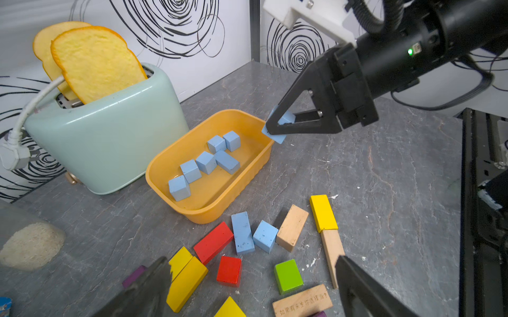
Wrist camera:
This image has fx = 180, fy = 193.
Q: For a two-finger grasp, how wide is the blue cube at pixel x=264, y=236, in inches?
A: About 1.3 inches
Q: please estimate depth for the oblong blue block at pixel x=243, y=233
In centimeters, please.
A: About 29.0 centimeters
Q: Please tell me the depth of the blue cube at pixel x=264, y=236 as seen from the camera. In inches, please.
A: About 10.7 inches
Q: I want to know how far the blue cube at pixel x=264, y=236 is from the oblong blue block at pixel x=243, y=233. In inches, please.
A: About 1.6 inches
